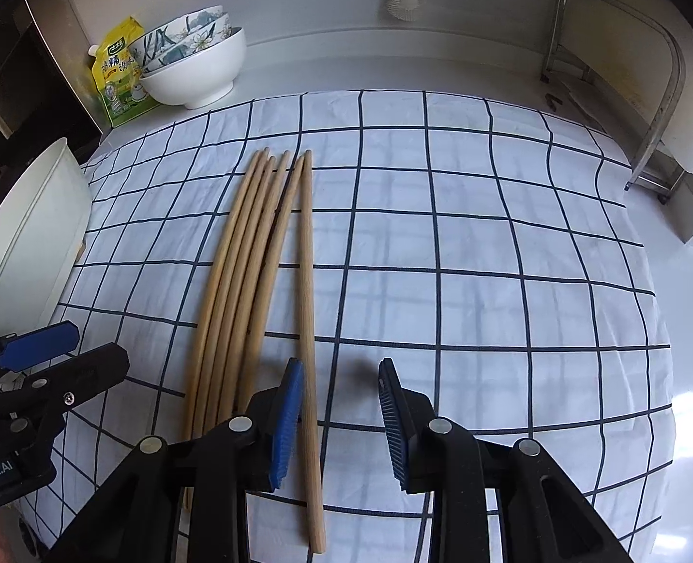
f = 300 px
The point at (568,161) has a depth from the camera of 164mm.
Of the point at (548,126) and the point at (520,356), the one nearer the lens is the point at (520,356).
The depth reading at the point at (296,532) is 95mm.
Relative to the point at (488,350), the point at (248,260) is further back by 34mm.
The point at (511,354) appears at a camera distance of 124mm.
